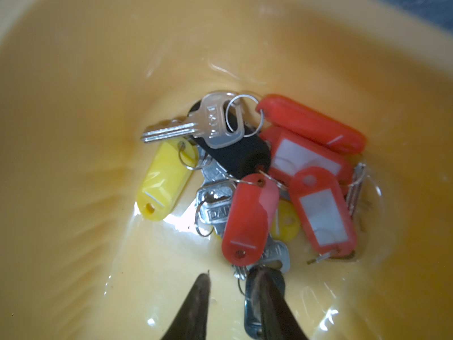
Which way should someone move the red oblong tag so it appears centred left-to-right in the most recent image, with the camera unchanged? left
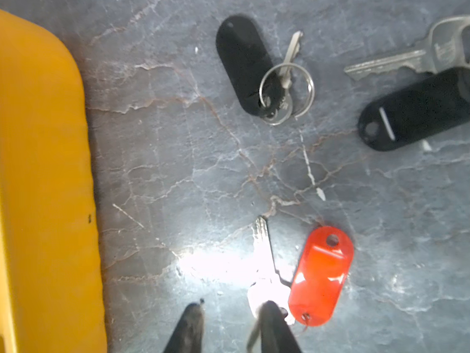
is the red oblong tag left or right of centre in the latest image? right
